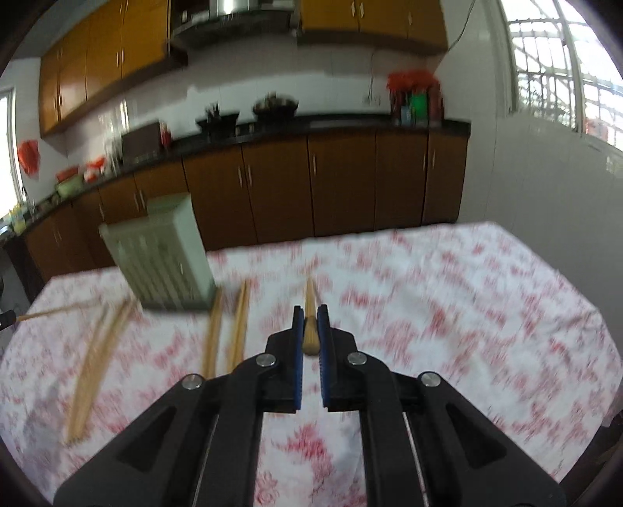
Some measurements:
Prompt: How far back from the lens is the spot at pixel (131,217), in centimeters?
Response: 131cm

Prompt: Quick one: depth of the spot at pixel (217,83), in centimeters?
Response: 141cm

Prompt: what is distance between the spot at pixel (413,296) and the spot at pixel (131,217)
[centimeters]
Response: 174cm

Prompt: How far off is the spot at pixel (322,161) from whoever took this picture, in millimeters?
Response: 1335mm

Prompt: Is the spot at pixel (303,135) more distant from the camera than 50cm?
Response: Yes

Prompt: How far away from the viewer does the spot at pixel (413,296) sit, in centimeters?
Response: 30cm

